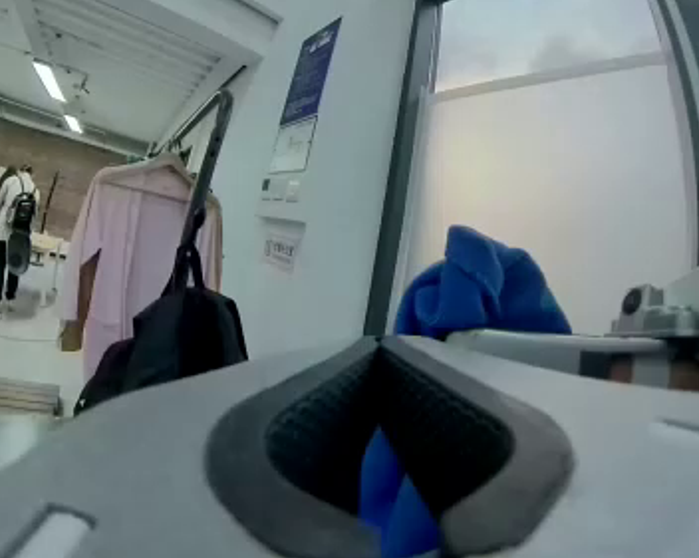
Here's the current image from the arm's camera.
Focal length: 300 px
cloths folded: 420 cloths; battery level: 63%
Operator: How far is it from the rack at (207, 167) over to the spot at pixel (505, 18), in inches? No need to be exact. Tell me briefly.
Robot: I get 47 in.
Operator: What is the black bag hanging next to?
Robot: The black bag is hanging next to the pale pink garment.
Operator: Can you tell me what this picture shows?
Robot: It shows a bright indoor room seen from just behind a grey and black gripper, with a crumpled blue cloth by a window, a pale pink garment and a black bag hanging on the left, and a person with a backpack in the background.
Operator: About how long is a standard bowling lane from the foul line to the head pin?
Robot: It is 60 feet long, or about 18.3 metres.
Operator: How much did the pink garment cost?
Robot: I can't tell its price from the photo.
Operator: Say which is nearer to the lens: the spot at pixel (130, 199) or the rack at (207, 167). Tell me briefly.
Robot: The rack at (207, 167) is the nearer one.
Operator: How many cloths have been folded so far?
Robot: 420 cloths
